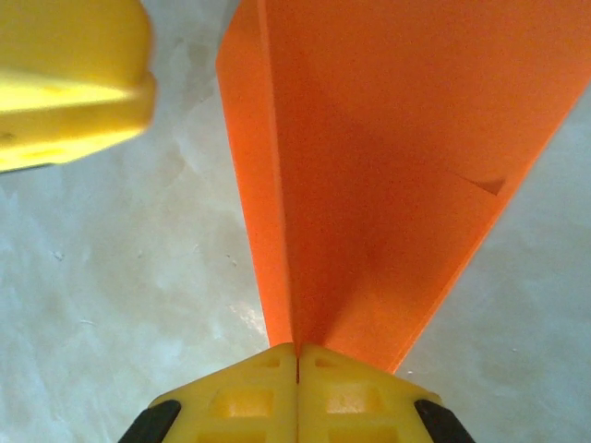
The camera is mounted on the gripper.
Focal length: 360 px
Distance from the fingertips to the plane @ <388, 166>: 5.6 centimeters.
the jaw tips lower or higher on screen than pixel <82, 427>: Higher.
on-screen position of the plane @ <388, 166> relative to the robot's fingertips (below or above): Above.
